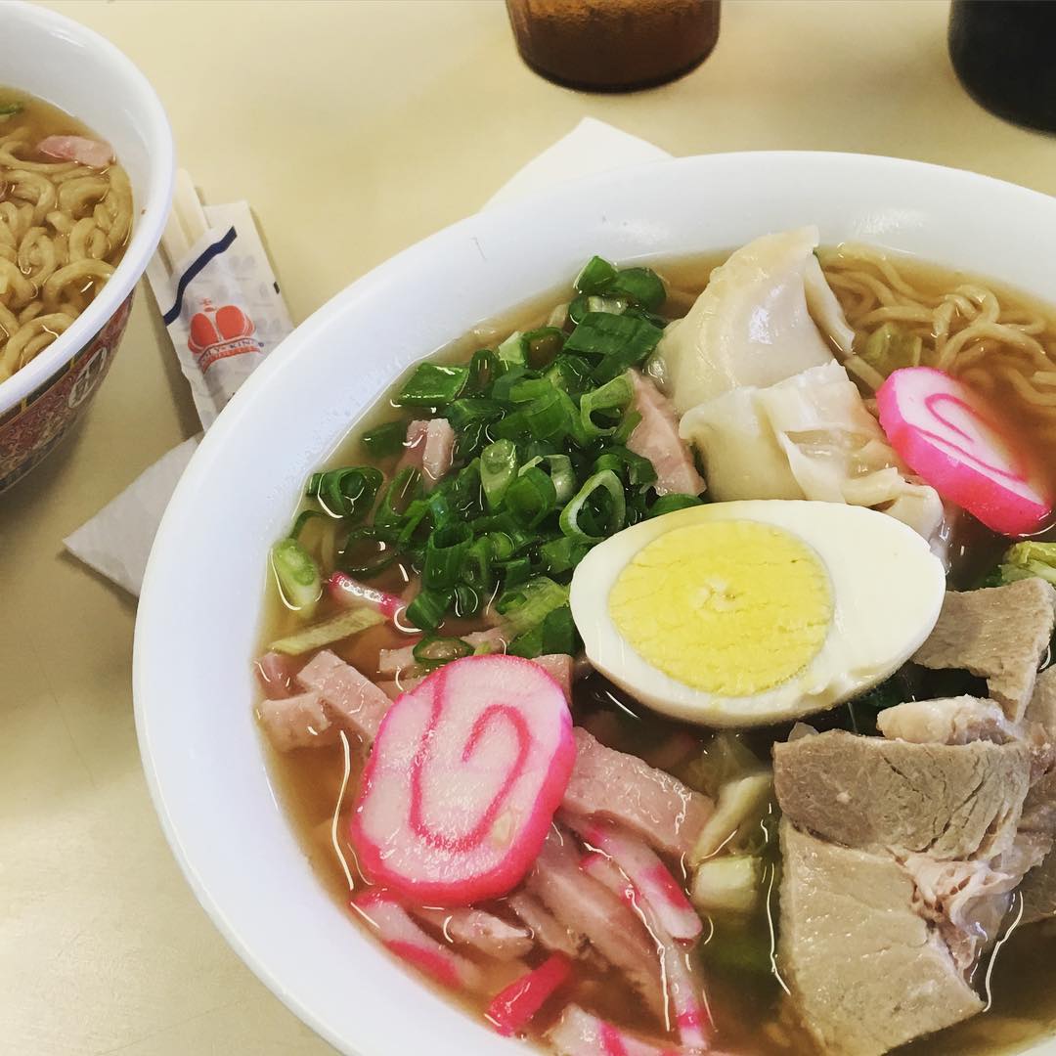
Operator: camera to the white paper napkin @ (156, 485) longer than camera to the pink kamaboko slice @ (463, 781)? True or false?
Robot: True.
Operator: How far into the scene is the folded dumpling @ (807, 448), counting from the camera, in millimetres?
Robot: 256 millimetres.
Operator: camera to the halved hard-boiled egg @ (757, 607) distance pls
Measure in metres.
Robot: 0.231 metres, roughly.
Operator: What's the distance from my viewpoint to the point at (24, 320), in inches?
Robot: Its depth is about 10.7 inches.
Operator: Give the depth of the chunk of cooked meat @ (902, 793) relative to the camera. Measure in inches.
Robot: Somewhere near 8.3 inches.
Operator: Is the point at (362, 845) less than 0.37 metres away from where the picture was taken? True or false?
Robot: True.
